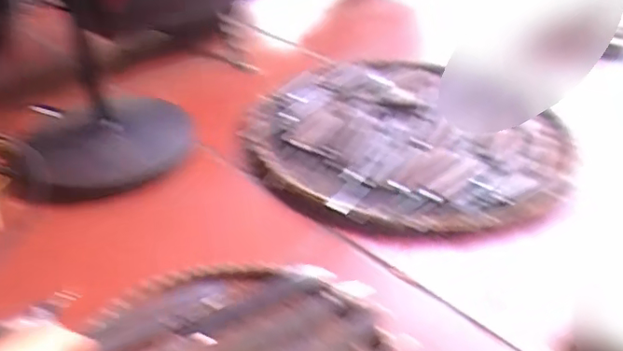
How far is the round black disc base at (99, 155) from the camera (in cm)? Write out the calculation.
Opposite edges: (11, 176), (191, 122)
Physical size ≈ 30.2 cm
Size in the image = √((191 - 11)² + (176 - 122)²) = 188 px
Focal length ≈ 550 px
Depth = focal length × physical size / size in the image = 550 × 30.2 / 188 = 88.4 cm
